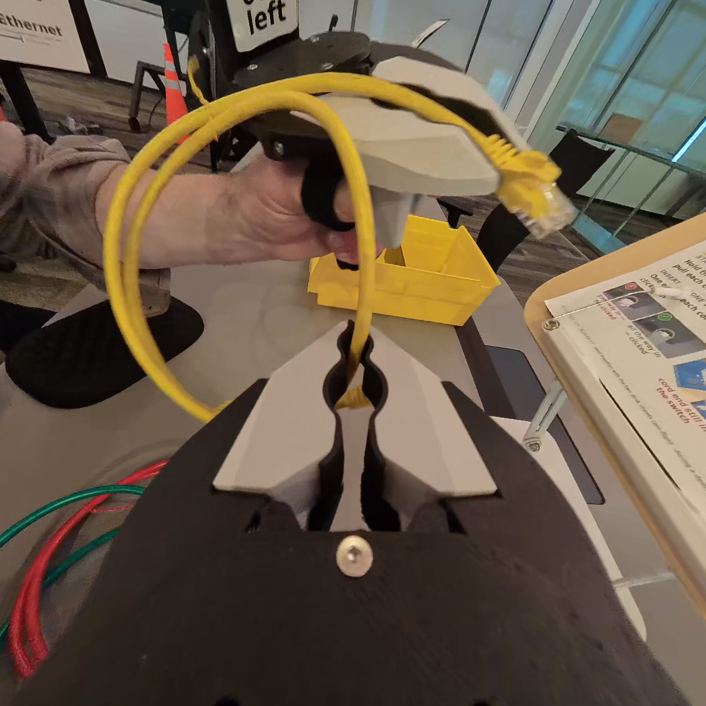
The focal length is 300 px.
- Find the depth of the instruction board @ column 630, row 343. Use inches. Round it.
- 9in
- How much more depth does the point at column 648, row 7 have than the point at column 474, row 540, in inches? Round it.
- 134in
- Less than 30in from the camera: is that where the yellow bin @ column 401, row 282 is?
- yes
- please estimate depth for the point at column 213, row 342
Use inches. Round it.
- 16in
